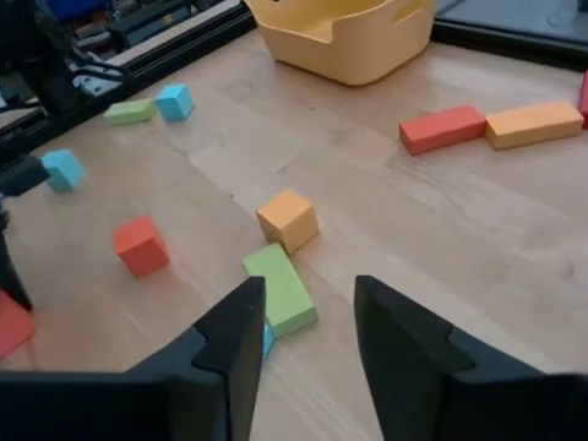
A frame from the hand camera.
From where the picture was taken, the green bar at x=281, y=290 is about 9.9 in away.
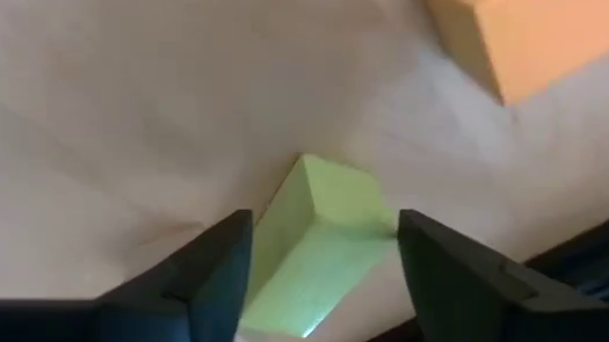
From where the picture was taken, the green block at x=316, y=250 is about 4.3 in away.
